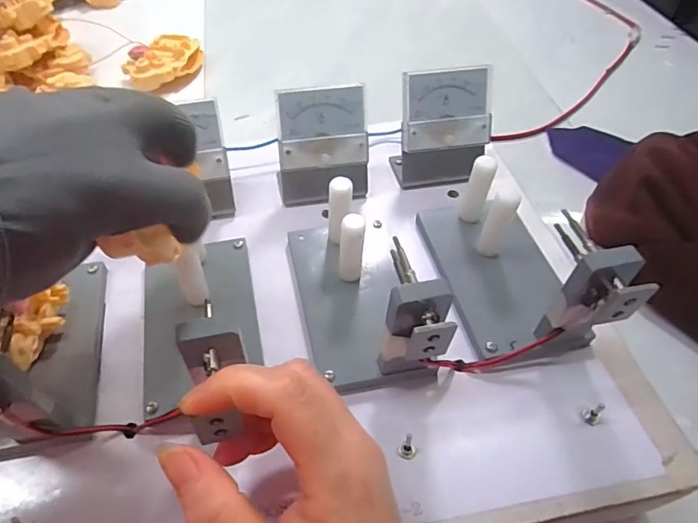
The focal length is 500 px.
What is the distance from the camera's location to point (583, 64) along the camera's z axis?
64.2 centimetres

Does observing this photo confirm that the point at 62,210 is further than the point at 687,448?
No

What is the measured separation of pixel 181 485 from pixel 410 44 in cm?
64.4

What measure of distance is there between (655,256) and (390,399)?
0.266 metres

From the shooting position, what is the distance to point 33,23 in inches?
20.25

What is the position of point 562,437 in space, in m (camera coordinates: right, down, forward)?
(0.115, 0.096, 0.282)

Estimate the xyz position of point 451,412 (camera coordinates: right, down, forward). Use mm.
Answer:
(58, 85, 288)

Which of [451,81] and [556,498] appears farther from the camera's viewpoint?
[451,81]

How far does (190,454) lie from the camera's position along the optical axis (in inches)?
6.96

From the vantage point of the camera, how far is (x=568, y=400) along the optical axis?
0.295 meters

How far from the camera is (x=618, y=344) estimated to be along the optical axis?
31.7cm

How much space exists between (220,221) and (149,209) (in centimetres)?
17.7

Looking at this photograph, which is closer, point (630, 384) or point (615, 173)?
point (630, 384)

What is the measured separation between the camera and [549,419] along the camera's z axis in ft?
0.943

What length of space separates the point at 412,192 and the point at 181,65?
0.348 meters

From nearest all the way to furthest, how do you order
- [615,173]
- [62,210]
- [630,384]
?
[62,210], [630,384], [615,173]

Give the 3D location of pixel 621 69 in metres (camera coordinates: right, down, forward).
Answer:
(0.331, -0.235, 0.640)

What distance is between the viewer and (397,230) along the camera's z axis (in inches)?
14.31

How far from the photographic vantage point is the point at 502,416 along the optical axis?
0.288 metres

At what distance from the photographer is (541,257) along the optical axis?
342 millimetres

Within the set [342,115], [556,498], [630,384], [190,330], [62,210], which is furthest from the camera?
[342,115]

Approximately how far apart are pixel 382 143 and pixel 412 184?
0.059m

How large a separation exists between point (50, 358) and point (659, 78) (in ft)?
2.313
